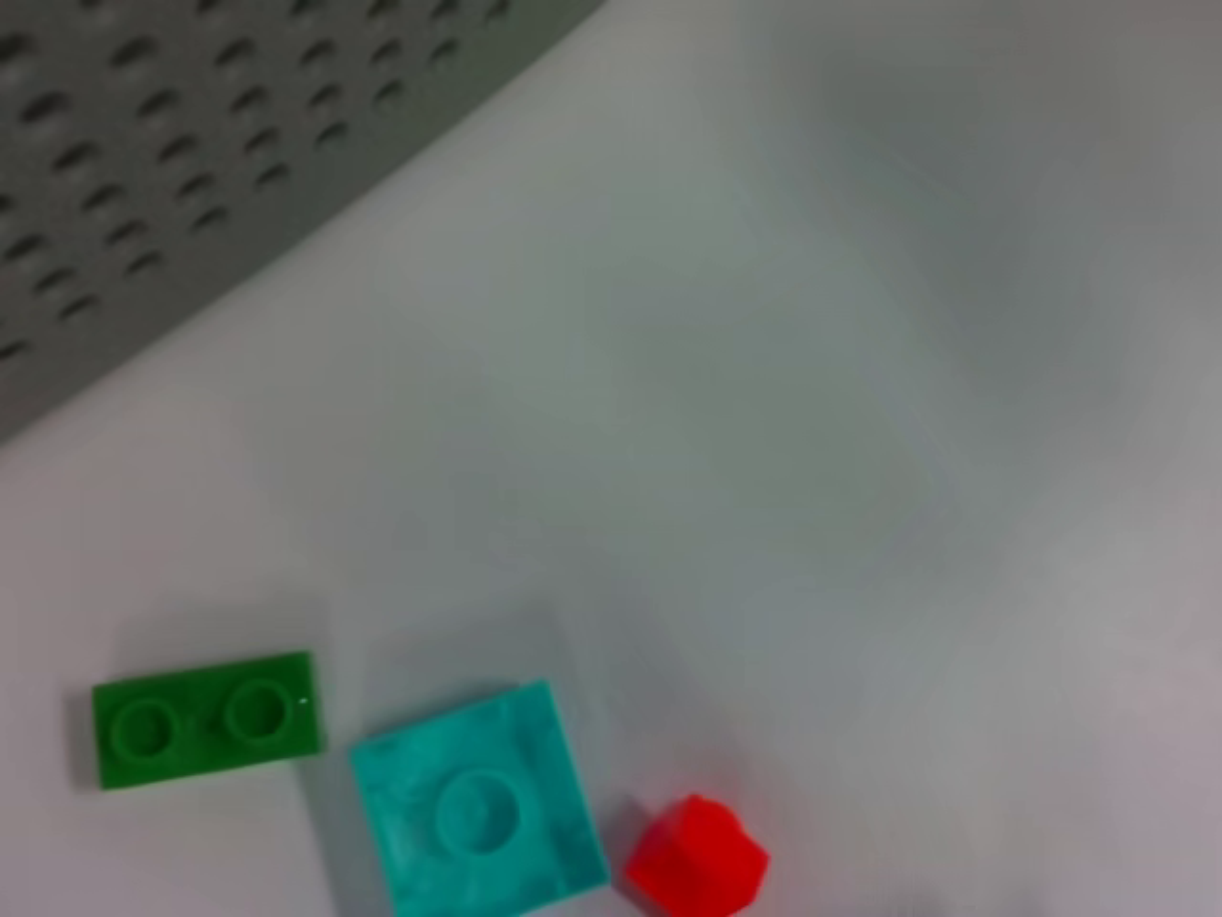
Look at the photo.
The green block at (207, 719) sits 173 mm from the camera.
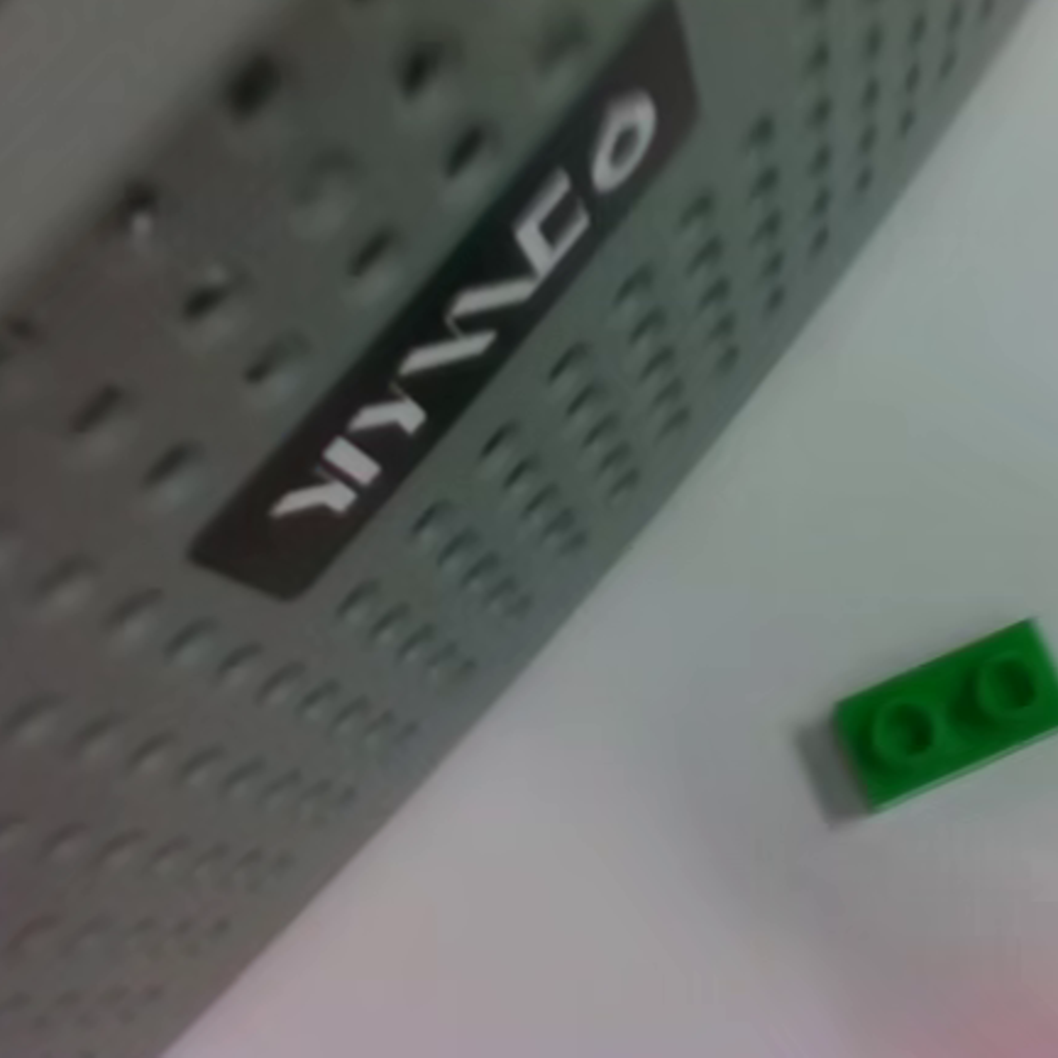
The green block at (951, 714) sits 208 mm from the camera.
